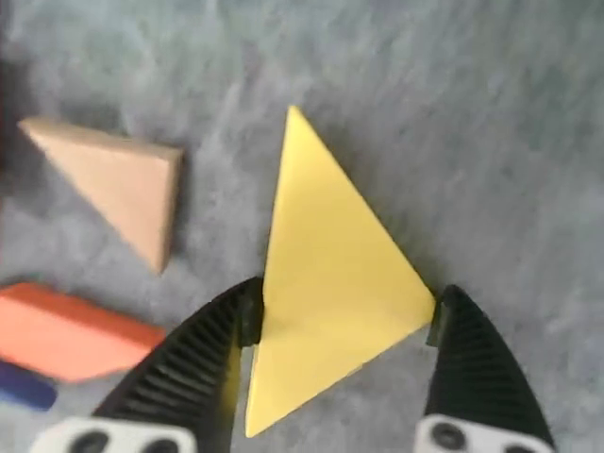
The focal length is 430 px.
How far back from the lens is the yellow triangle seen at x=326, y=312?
0.115 meters
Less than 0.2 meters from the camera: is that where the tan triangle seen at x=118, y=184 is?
Yep
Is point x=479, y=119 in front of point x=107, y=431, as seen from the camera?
Nope
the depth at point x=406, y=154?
0.105 meters
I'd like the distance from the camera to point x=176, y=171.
0.104 meters
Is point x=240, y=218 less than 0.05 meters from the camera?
Nope
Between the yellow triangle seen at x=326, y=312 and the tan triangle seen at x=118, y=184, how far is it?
0.062 meters
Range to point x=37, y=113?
0.104 meters
